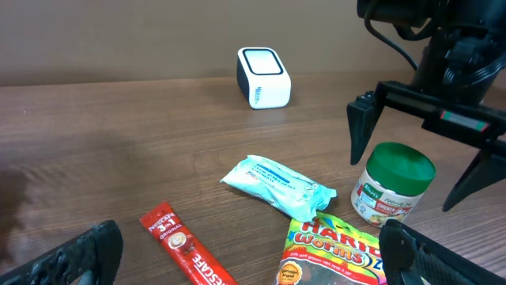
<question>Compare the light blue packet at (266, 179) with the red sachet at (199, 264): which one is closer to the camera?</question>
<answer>red sachet</answer>
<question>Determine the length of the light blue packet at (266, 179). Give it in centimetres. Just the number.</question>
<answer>12.2</answer>
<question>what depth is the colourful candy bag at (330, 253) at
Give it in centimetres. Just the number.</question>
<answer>24.4</answer>
